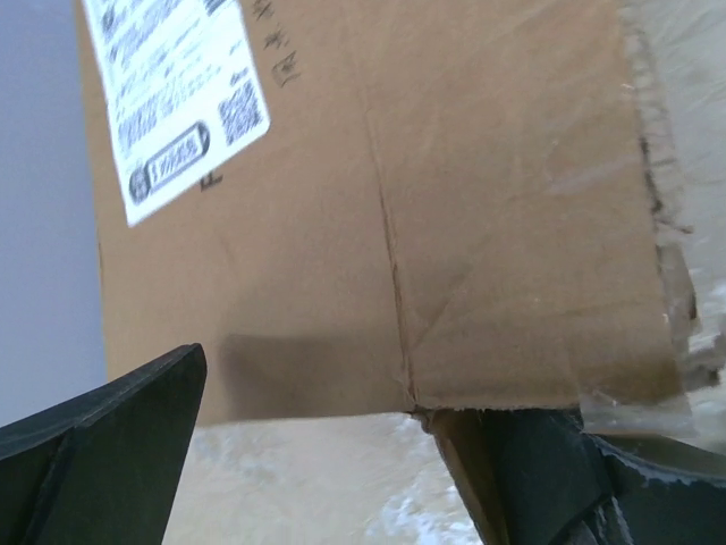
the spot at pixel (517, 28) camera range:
4 in
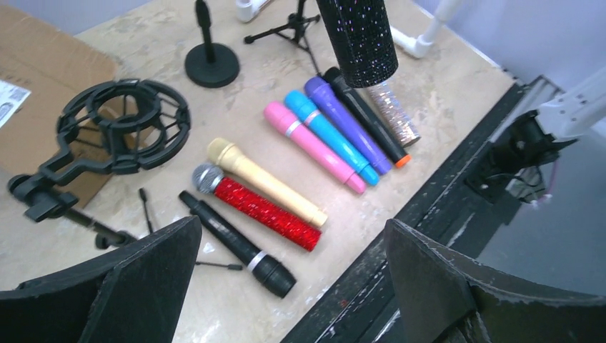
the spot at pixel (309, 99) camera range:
24 in
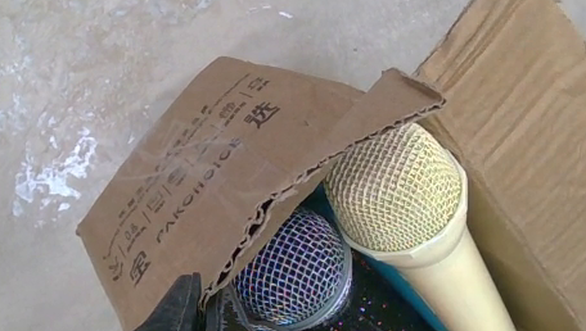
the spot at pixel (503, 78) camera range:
8 in
